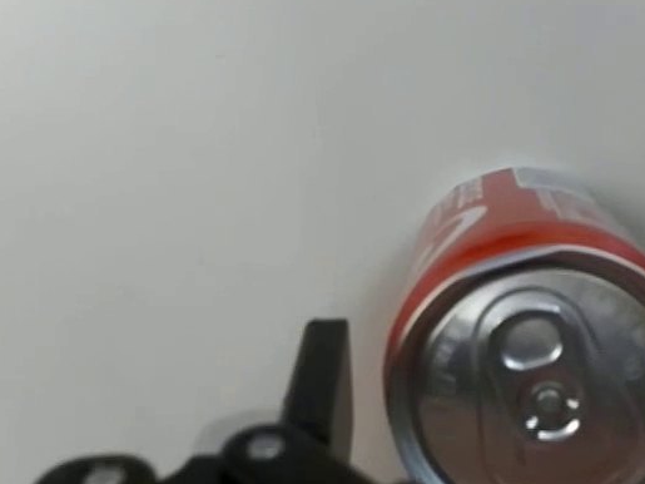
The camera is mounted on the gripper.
Depth of the surface at (358, 179) minus depth of the surface at (575, 255)? Report lengths in millimeters. Answer in JSON. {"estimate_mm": 106}
Report the depth value at the surface at (464, 375). Report lengths in millimeters. Answer in JSON. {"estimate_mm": 156}
Calculate the distance from the surface at (464, 375) to the surface at (198, 84). Report lengths in millimeters. Answer in JSON. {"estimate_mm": 135}
